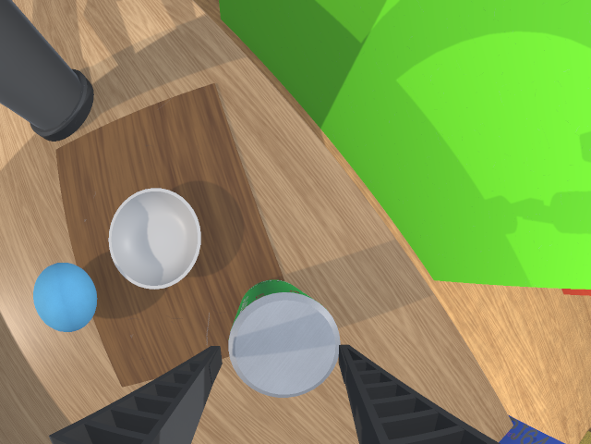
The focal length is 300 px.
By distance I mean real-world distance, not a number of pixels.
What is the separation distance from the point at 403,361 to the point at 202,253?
24.0 cm

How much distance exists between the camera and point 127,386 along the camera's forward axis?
0.834 ft

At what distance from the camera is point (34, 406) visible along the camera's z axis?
0.23 metres

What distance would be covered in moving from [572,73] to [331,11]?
1.679 feet

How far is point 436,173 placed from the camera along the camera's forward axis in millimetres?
662

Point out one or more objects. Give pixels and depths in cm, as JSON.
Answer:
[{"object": "ball", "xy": [65, 297], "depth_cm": 20.2}, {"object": "can", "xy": [283, 340], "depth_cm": 16.3}, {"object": "bowl", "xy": [154, 238], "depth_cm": 27.3}]

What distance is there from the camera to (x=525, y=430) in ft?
0.91

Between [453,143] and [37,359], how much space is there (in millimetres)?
769

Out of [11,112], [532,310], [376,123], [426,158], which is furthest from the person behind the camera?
[532,310]

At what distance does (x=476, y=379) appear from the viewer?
303 millimetres

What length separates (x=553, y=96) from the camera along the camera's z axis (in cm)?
29.7

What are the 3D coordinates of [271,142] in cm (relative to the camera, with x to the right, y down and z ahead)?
(-2.4, -8.1, 30.6)

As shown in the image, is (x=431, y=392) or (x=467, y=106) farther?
(x=467, y=106)

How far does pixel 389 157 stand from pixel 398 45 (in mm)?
344

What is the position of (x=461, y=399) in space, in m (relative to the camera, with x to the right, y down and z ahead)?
(0.208, 0.222, 0.298)

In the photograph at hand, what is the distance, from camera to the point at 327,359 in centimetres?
16.5

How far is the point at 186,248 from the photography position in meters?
0.27

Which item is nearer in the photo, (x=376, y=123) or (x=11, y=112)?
(x=11, y=112)
